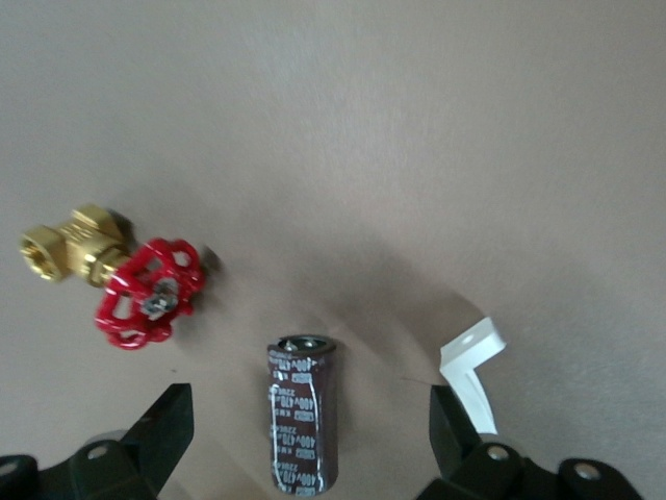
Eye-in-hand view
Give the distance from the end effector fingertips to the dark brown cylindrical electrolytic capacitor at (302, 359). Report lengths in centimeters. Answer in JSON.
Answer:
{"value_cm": 2.0}
